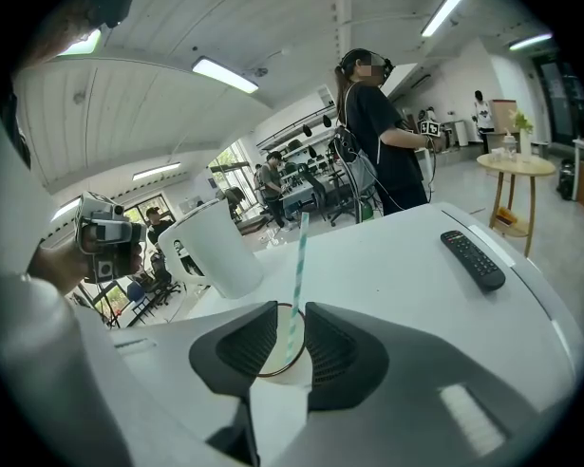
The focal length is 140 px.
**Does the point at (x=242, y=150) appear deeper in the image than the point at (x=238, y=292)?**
Yep

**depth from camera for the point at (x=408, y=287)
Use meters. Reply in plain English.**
Its depth is about 0.19 meters.

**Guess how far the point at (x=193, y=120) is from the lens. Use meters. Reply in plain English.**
It's 2.00 meters away.

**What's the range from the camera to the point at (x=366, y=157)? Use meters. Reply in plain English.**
It's 0.67 meters away.

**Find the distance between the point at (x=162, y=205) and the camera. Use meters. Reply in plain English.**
Estimated at 3.91 meters.

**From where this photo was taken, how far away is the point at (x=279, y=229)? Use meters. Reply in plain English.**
That's 3.37 meters.

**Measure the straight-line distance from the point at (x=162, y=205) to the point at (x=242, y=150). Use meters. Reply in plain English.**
Roughly 3.45 meters.

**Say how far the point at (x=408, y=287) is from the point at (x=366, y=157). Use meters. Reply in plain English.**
Approximately 0.72 meters.

